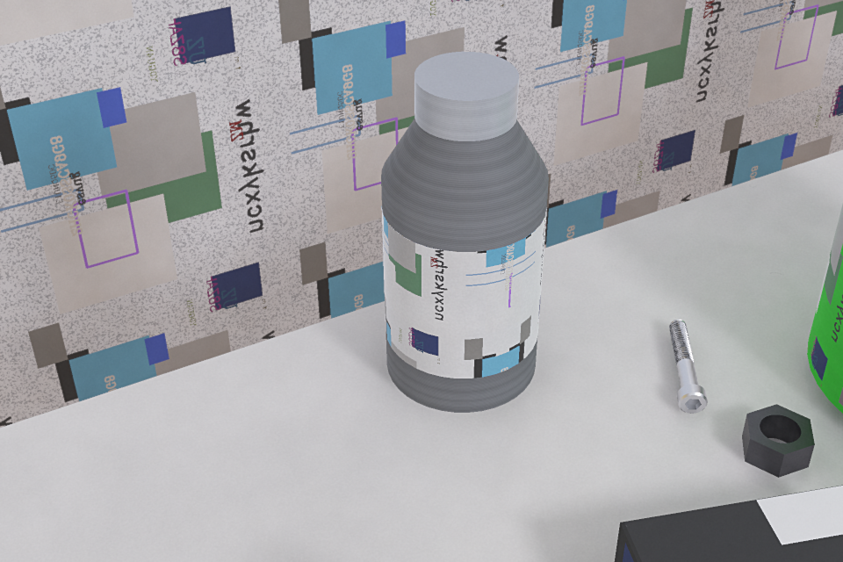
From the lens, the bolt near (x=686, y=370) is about 39.0 cm away.
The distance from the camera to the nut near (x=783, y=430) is 37.2 cm.
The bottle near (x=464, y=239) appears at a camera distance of 34.3 cm.
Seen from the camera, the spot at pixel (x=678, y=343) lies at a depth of 40.2 cm.
